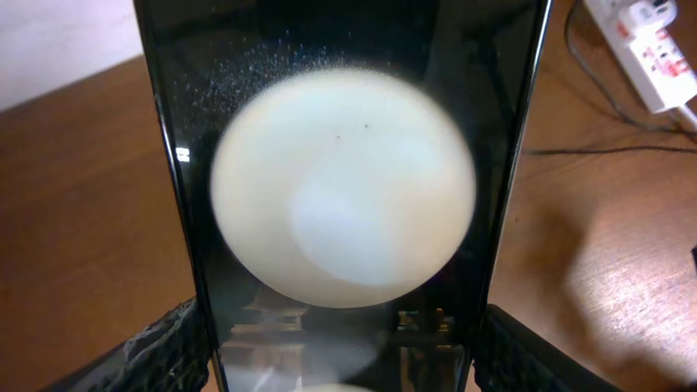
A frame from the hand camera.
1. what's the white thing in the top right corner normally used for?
it looks like a power strip, which is used to plug in several electrical devices at once.
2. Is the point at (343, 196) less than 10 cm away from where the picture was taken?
Yes
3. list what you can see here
there's a dark glossy panel with a pale oval on it, a brown wood-look surface, a white power strip, some cables and black parts at the bottom edge.
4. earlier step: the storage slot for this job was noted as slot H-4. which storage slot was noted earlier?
it was slot H-4.
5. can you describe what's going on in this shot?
a dark, glossy rectangular panel fills the middle of the view, with a big pale oval showing on it. behind it is a brown wood-look surface. there are also some black parts poking in along the bottom edge.
